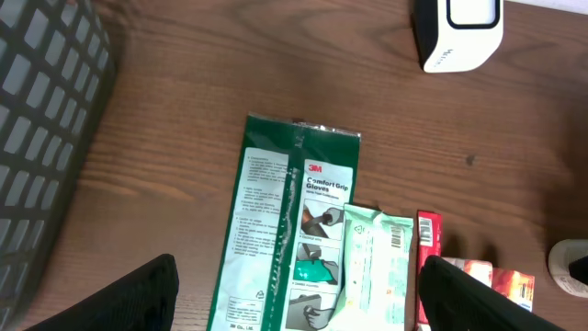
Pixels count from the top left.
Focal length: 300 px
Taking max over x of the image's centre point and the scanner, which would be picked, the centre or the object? the object
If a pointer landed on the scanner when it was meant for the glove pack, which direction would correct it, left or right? left
